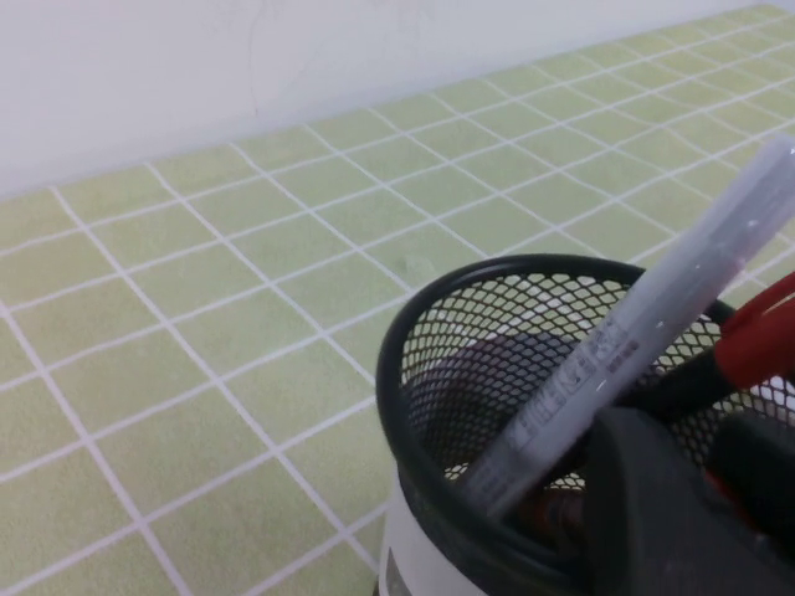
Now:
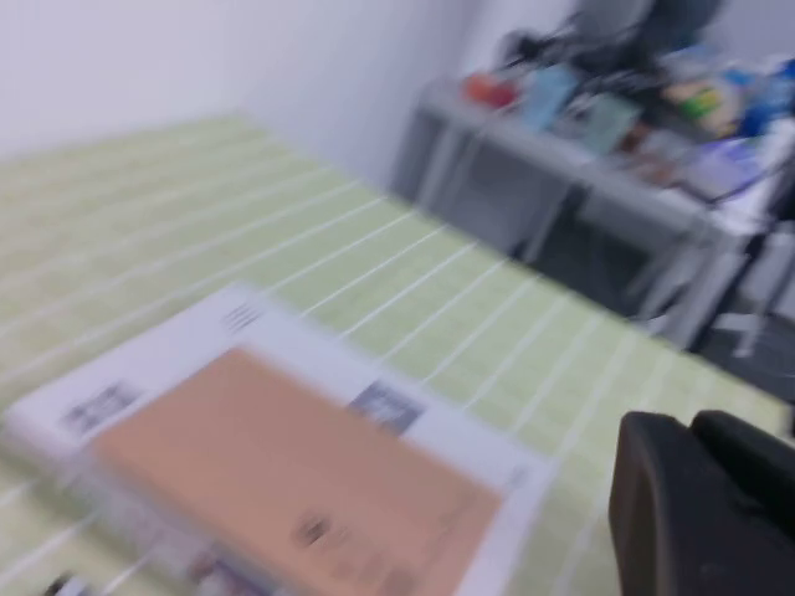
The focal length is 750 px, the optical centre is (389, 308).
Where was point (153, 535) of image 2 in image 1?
out of view
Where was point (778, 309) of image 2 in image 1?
out of view
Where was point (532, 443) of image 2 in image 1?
out of view
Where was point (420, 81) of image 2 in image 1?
out of view
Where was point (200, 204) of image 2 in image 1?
out of view
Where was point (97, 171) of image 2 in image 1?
[661, 63]
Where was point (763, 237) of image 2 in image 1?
out of view
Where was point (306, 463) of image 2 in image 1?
out of view
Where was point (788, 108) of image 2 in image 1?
out of view
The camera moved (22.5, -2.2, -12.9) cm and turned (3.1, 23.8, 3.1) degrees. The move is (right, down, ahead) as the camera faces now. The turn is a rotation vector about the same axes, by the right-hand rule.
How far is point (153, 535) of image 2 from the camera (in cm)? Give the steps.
Same point in image 1: out of view, so can't triangulate
Estimated depth ≈ 40.6 cm
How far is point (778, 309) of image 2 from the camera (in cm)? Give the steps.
Same point in image 1: out of view, so can't triangulate
Estimated depth ≈ 270.5 cm
